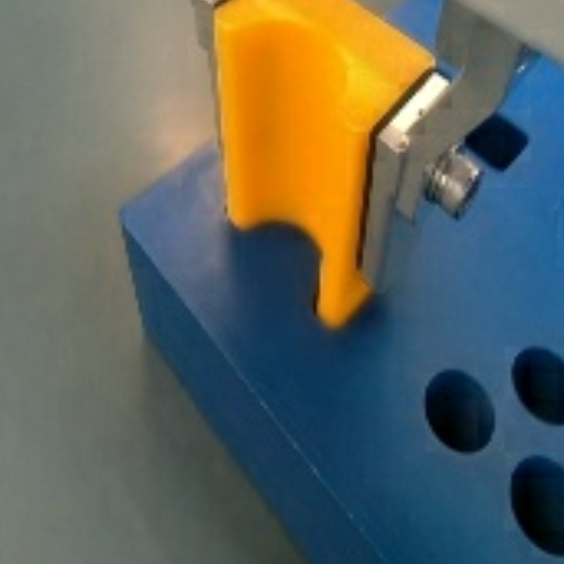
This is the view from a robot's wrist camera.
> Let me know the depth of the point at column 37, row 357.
The scene depth at the point at column 37, row 357 is 194mm.
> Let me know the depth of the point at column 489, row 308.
The scene depth at the point at column 489, row 308 is 151mm.
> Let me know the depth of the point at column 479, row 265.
The scene depth at the point at column 479, row 265 is 159mm.
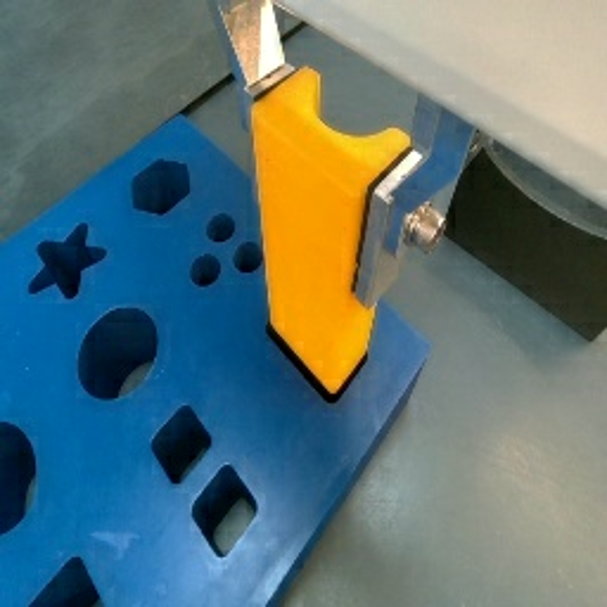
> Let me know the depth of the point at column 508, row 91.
The scene depth at the point at column 508, row 91 is 65mm.
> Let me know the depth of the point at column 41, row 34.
The scene depth at the point at column 41, row 34 is 300mm.
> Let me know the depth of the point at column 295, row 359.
The scene depth at the point at column 295, row 359 is 198mm.
